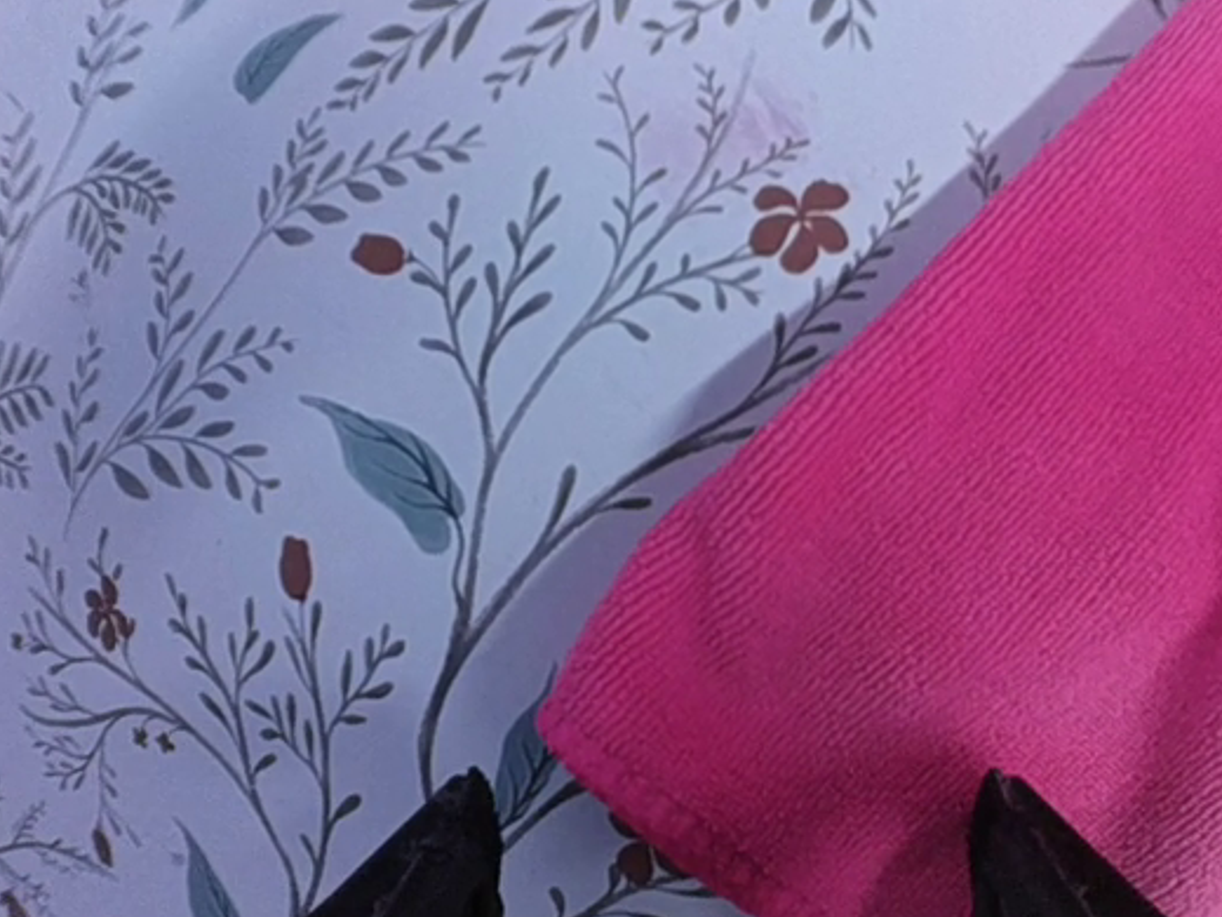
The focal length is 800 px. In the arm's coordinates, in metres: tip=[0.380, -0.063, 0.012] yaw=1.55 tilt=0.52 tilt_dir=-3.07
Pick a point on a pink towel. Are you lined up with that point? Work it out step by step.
Pink towel: pixel (1124, 525)
Spot straight below the gripper: (735, 820)
Offset right in the picture ~ 0.050 m
Offset up in the picture ~ 0.038 m
Picture right, in the arm's axes = (cos(yaw), sin(yaw)) = (cos(1.55), sin(1.55)) = (0.021, 1.000)
Picture up, in the arm's axes = (-sin(yaw), cos(yaw)) = (-1.000, 0.021)
Move = offset right * picture right + offset up * picture up = 0.050 * (0.021, 1.000) + 0.038 * (-1.000, 0.021) = (-0.037, 0.051) m
Target = tip + move = (0.380, -0.063) + (-0.037, 0.051) = (0.343, -0.012) m
Length of the move = sqrt((-0.037)**2 + 0.051**2) = 0.063 m
Lined up (within 0.02 m)? 0.063 >= 0.02, so no
